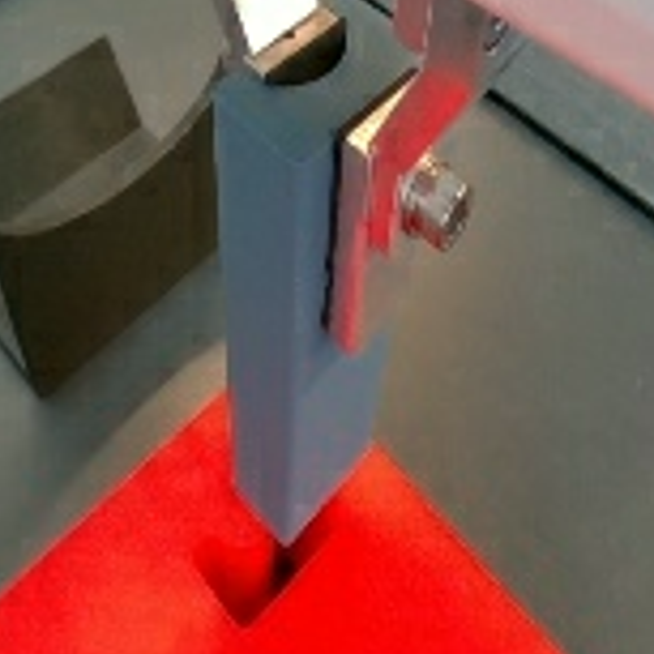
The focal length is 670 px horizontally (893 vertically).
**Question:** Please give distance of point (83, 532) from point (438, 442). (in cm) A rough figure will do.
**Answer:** 15 cm

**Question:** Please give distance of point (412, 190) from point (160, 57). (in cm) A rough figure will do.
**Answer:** 33 cm

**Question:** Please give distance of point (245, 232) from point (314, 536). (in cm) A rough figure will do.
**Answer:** 11 cm

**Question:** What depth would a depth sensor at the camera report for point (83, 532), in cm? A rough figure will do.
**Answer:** 20 cm

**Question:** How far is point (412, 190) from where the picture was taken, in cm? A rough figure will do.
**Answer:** 12 cm

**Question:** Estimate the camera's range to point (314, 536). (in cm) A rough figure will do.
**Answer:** 22 cm

